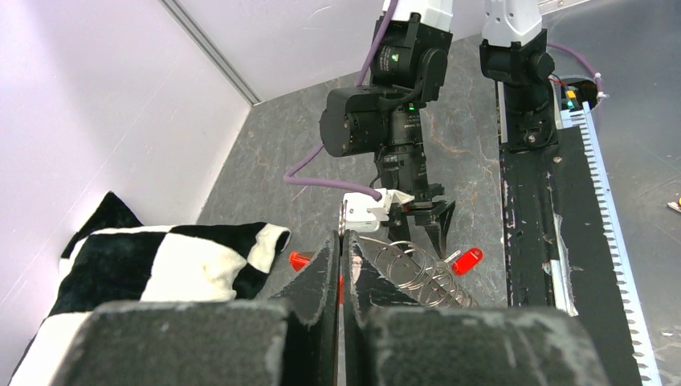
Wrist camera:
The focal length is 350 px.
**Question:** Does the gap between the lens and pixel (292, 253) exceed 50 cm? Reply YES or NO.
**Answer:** YES.

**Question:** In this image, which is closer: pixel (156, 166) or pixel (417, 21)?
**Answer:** Pixel (417, 21).

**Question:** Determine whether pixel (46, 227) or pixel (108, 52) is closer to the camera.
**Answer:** Pixel (46, 227).

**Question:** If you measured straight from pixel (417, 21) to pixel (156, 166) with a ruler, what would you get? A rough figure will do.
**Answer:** 72 cm.

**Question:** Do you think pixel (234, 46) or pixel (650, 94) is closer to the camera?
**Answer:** Pixel (650, 94).

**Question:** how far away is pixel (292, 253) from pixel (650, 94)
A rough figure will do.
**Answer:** 61 cm.

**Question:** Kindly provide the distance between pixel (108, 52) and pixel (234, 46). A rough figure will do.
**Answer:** 32 cm.

